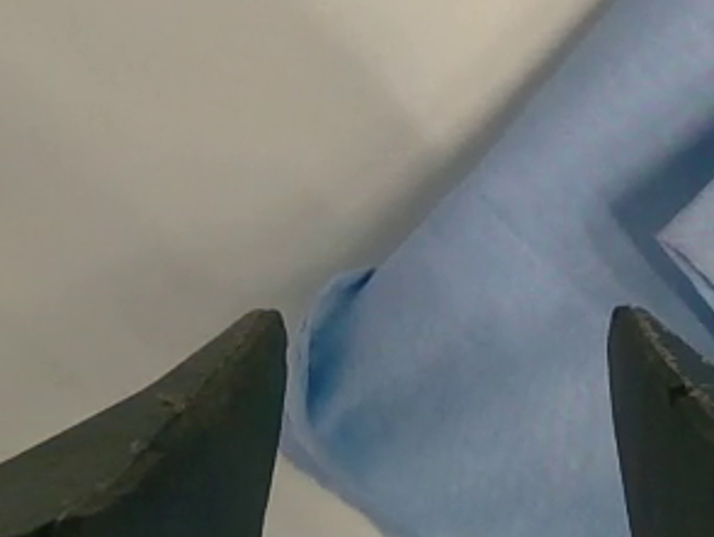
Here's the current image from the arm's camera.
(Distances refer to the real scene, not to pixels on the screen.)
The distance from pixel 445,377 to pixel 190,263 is 6.2 cm.
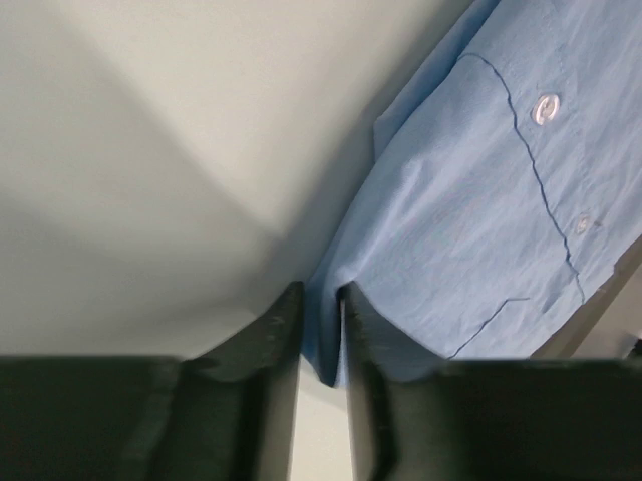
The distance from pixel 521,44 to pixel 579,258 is 13.7 cm.
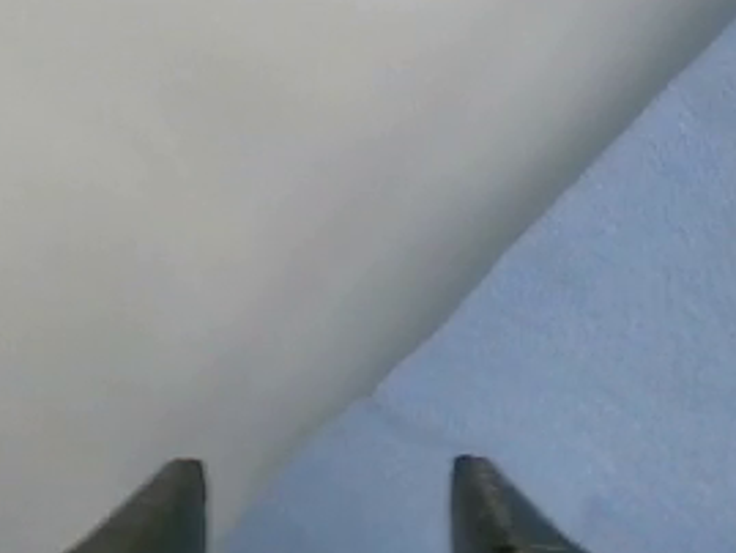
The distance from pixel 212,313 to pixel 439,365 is 4.9 cm.
